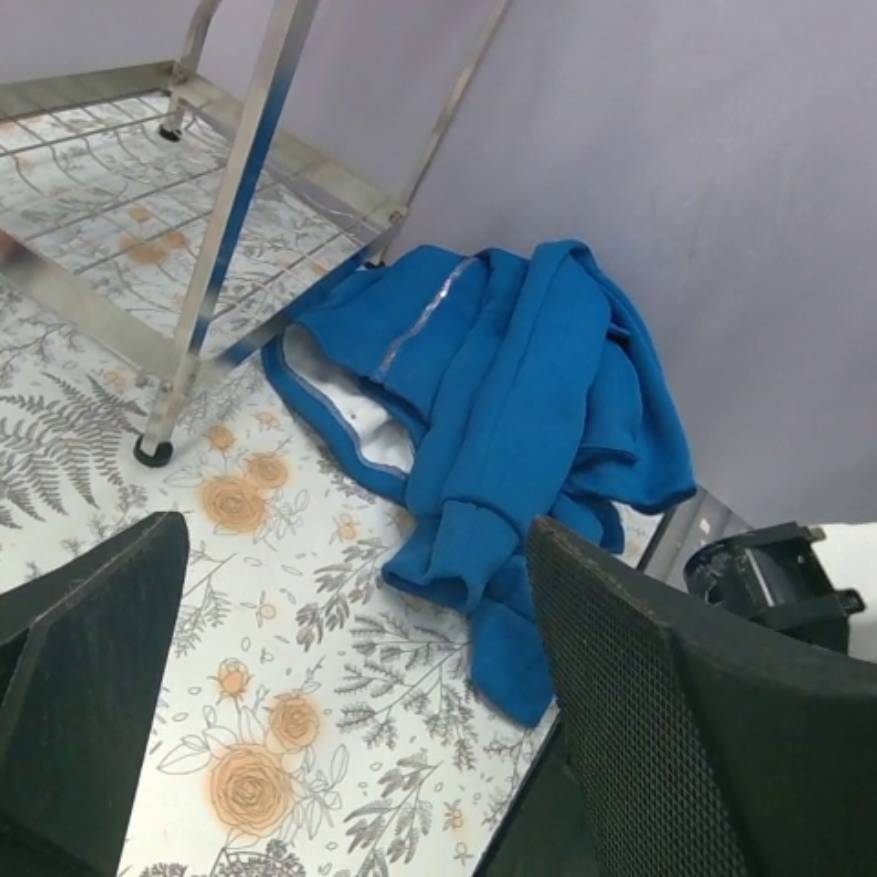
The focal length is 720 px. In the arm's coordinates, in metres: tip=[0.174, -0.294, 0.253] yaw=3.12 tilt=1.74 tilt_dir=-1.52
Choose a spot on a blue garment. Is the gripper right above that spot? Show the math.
Blue garment: pixel (516, 369)
Where the gripper would land: below the image
Gap right in the image ≈ 0.188 m
Gap up in the image ≈ 0.344 m
Image right, in the arm's axes = (cos(yaw), sin(yaw)) = (cos(3.12), sin(3.12)) = (-1.000, 0.022)
Image up, in the arm's axes = (-sin(yaw), cos(yaw)) = (-0.022, -1.000)
Move = gap right × image right + gap up × image up = 0.188 × (-1.000, 0.022) + 0.344 × (-0.022, -1.000) = (-0.196, -0.340) m
Target = tip + move = (0.174, -0.294) + (-0.196, -0.340) = (-0.022, -0.634) m
Length of the move = √((-0.196)² + (-0.340)²) = 0.392 m
Lined up (within 0.02 m)? 0.392 ≥ 0.02, so no
